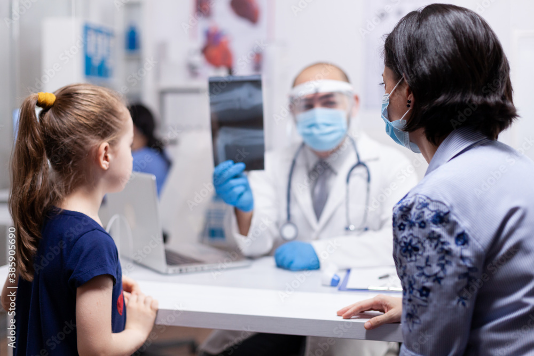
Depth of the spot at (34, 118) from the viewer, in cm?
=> Roughly 125.0 centimeters
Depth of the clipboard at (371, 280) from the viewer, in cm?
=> Roughly 149.6 centimeters
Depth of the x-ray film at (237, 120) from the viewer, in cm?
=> Roughly 165.5 centimeters
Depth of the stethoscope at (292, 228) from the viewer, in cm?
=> Roughly 179.5 centimeters
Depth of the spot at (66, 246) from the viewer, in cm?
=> Roughly 122.7 centimeters
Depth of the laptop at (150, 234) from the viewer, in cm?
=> Roughly 161.2 centimeters
